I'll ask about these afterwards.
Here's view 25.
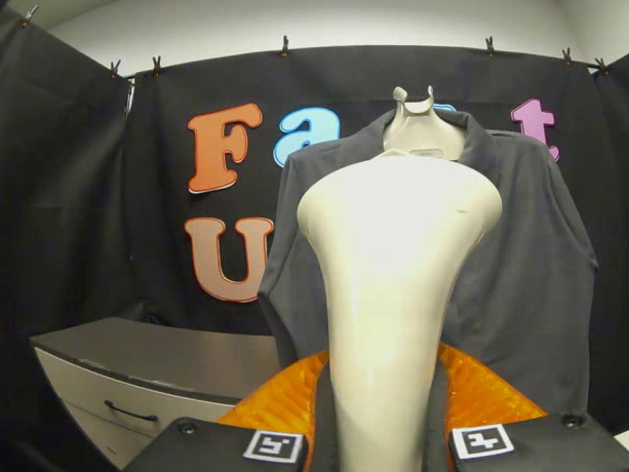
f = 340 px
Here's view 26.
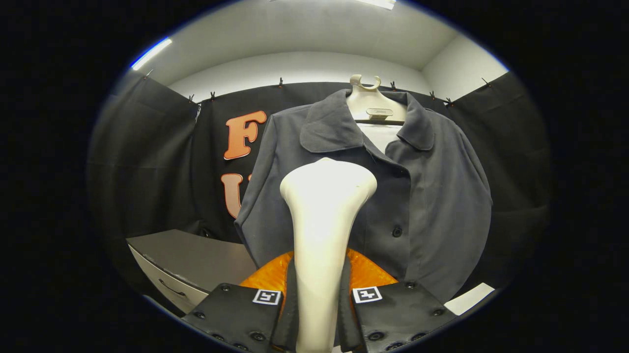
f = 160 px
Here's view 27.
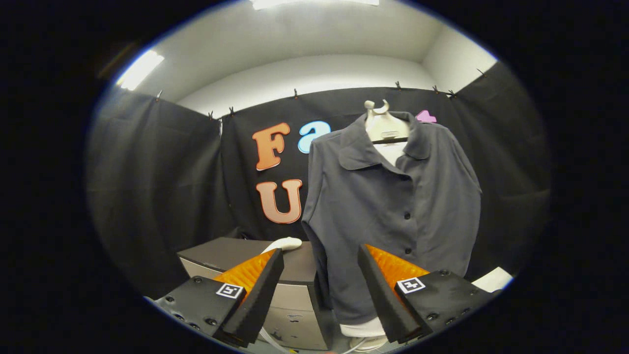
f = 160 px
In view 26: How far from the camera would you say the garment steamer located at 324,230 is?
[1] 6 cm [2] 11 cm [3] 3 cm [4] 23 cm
[2]
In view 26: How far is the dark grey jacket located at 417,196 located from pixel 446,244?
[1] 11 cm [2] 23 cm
[1]
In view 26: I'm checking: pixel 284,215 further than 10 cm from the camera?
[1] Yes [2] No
[1]
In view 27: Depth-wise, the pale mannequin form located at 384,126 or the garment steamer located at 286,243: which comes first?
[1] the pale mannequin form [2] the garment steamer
[1]
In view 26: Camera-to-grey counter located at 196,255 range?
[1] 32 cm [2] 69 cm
[1]
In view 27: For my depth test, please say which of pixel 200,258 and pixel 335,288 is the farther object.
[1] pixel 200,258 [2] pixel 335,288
[1]
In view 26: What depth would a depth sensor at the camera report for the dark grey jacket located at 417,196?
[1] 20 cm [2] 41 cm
[1]
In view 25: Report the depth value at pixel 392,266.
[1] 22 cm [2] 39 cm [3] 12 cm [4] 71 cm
[3]
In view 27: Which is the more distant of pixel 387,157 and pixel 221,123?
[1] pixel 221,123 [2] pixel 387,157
[1]
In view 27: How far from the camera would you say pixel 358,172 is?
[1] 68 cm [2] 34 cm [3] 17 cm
[2]
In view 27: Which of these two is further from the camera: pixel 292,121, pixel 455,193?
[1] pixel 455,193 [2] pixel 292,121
[2]
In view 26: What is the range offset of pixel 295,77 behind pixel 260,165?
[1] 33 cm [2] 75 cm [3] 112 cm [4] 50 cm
[3]
